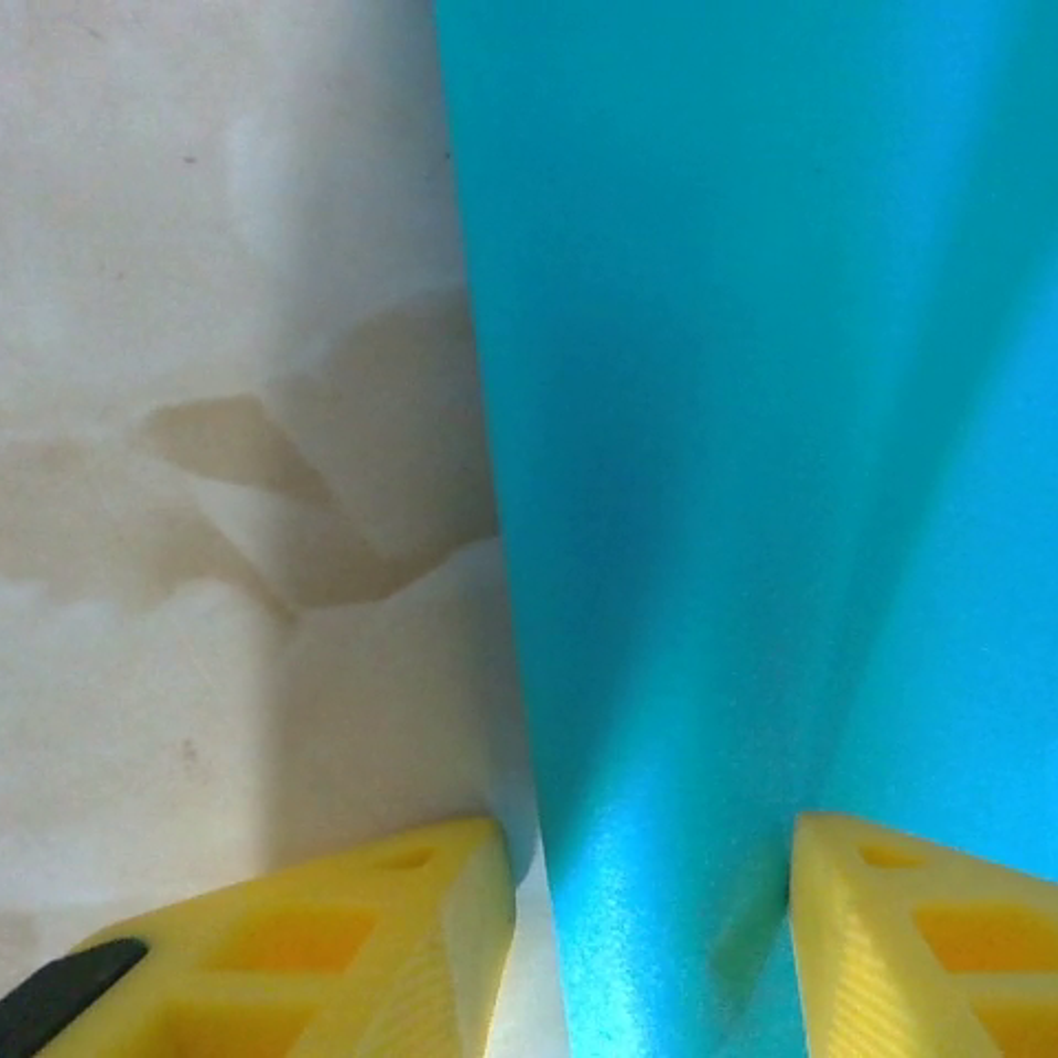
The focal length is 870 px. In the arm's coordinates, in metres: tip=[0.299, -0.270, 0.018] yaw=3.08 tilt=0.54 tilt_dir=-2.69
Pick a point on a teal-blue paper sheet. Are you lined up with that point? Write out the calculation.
Teal-blue paper sheet: pixel (801, 252)
Spot straight below the gripper: (636, 843)
Offset right in the image ≈ 0.018 m
Offset up in the image ≈ 0.063 m
Image right, in the arm's axes = (cos(yaw), sin(yaw)) = (cos(3.08), sin(3.08)) = (-0.998, 0.062)
Image up, in the arm's axes = (-sin(yaw), cos(yaw)) = (-0.062, -0.998)
Move = offset right × image right + offset up × image up = 0.018 × (-0.998, 0.062) + 0.063 × (-0.062, -0.998) = (-0.022, -0.062) m
Target = tip + move = (0.299, -0.270) + (-0.022, -0.062) = (0.277, -0.332) m
Distance to move = √((-0.022)² + (-0.062)²) = 0.066 m
Lined up (within 0.02 m)? 0.066 ≥ 0.02, so no
